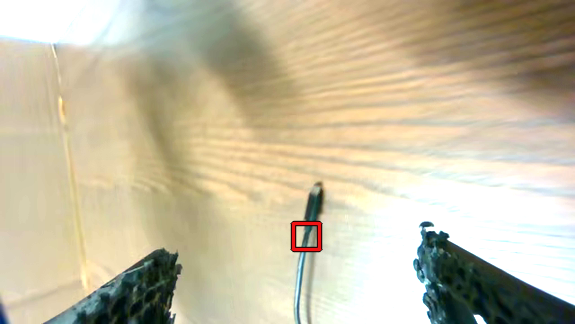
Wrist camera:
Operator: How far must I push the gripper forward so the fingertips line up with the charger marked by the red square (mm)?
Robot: Something like 120 mm.
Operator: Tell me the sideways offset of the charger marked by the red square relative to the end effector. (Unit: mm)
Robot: I'd say 17 mm right.
